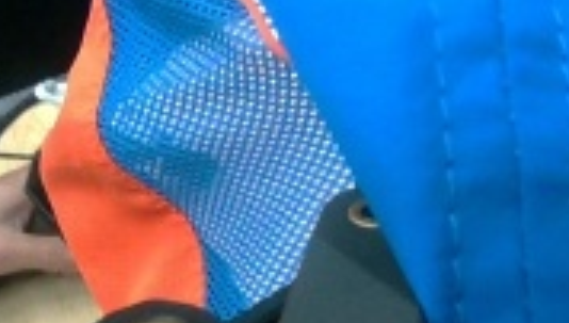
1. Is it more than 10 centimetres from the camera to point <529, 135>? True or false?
False
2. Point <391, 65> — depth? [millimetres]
71 millimetres
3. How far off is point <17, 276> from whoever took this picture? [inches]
20.6 inches
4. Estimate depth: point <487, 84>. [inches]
2.6 inches
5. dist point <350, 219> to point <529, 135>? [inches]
1.0 inches
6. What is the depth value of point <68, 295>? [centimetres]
50.1 centimetres
